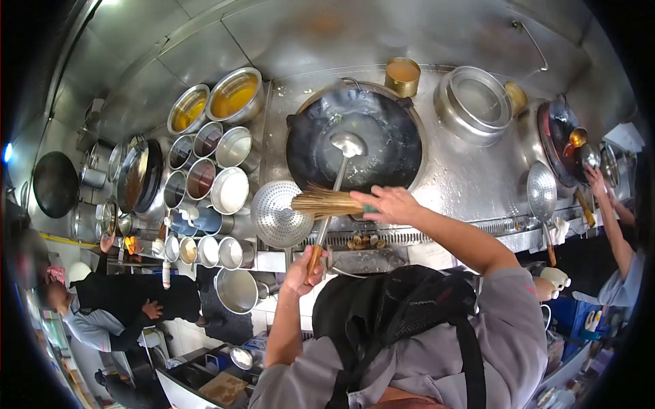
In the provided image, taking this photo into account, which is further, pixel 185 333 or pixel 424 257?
pixel 185 333

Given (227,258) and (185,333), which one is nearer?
(227,258)

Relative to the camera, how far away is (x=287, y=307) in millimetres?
467

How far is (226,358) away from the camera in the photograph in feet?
4.067

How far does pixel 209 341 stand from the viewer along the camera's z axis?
1434 millimetres

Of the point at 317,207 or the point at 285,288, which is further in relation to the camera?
the point at 317,207

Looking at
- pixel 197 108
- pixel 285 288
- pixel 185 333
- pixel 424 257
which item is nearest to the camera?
pixel 285 288

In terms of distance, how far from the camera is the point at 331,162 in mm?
726

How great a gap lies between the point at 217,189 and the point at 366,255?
1.997 ft

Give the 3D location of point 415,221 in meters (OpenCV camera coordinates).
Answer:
(0.193, 0.047, 0.440)

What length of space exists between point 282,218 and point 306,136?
31.3 cm

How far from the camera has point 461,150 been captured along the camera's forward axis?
73.0cm

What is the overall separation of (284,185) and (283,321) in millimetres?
466

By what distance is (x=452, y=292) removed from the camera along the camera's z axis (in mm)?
287

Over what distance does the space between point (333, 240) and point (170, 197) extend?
0.804 meters

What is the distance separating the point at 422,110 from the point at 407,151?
309 millimetres

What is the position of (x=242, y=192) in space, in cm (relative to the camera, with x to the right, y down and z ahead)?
(-30.1, -2.7, 69.3)

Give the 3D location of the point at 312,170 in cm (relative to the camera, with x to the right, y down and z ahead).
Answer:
(-5.2, -9.5, 67.8)

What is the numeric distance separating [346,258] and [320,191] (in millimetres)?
263

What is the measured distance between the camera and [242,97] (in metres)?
0.818

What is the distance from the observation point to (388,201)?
0.469 meters

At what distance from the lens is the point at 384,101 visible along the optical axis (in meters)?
0.684

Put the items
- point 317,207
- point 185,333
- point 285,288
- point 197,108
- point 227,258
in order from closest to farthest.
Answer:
point 285,288 < point 317,207 < point 227,258 < point 197,108 < point 185,333
